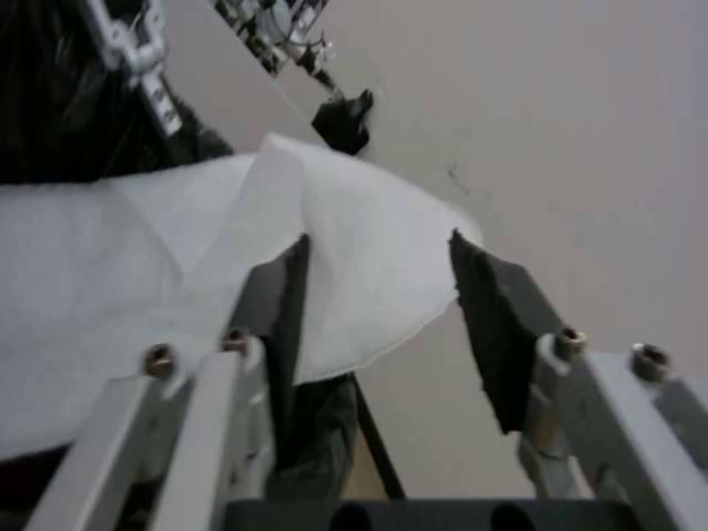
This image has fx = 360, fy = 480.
Which is nearer to the camera, would you say: the surface at (416, 49) or the surface at (446, 435)? surface at (446, 435)
Please compare the surface at (113, 115) and the surface at (521, 105) and say which is nearer to the camera. surface at (113, 115)
Camera-to-surface at (380, 474) range in centimeters? Number only. 97.1
What is the Euclidean distance between the surface at (446, 435) and the surface at (535, 152) in centimeters? Number only. 69.2
What's the range from the camera to the surface at (535, 152) in centimeters? Number only. 110.0
